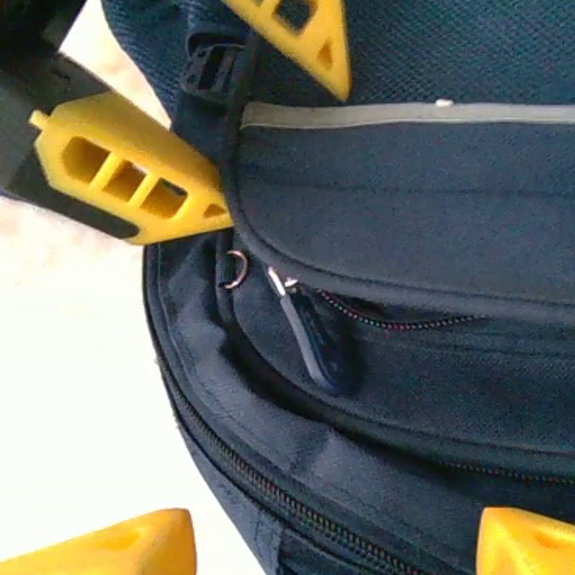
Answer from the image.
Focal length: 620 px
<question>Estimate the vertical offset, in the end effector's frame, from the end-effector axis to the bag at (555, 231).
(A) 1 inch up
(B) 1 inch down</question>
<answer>A</answer>
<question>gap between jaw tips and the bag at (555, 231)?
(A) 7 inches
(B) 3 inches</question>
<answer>B</answer>
